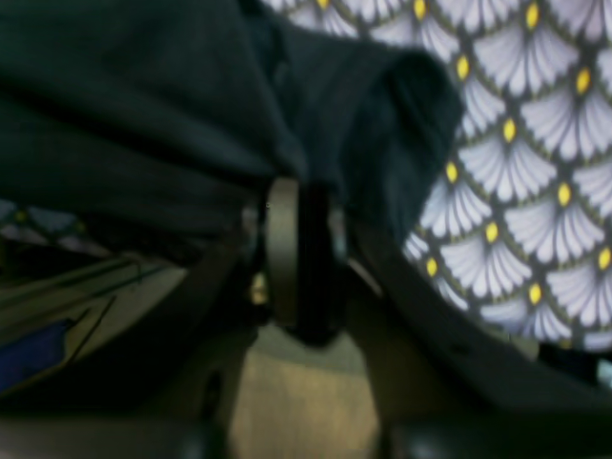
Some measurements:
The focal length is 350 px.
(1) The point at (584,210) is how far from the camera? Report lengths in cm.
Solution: Roughly 13.0cm from the viewpoint.
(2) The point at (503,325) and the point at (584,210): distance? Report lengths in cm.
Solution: Looks like 5.3cm.
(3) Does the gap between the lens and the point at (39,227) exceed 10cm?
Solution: Yes
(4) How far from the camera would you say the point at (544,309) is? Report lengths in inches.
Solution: Roughly 5.4in from the viewpoint.
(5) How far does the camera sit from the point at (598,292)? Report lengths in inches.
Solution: 5.2in from the camera.
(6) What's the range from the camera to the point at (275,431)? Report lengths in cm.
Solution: It's about 100.6cm away.
